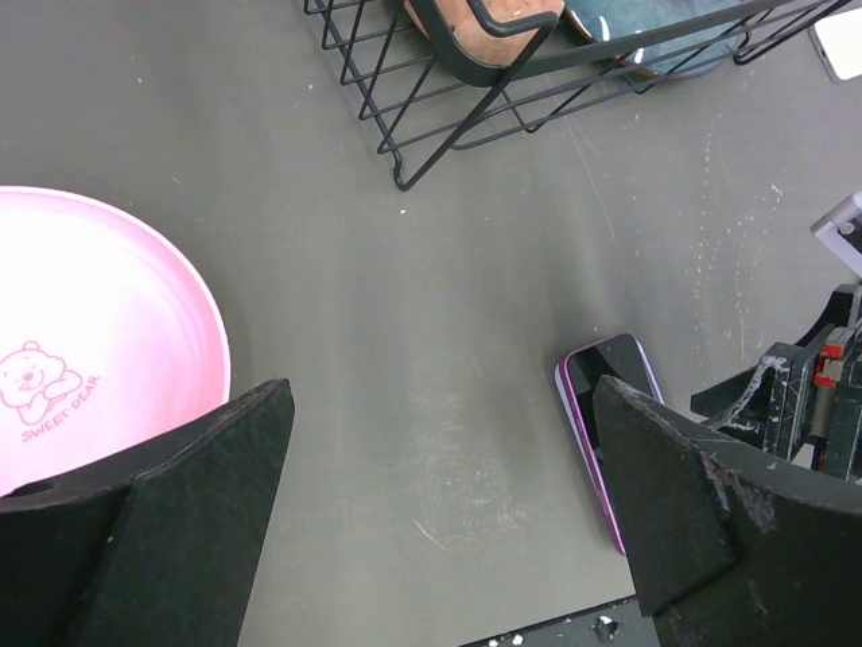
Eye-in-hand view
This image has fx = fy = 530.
To hold on to the phone at (617,356) for as long as possible while panning, which way should the camera go, right or left?
=> Right
Looking at a transparency of this image from its reverse side, is the pink plate at (115,357) to the left or right?
=> Right
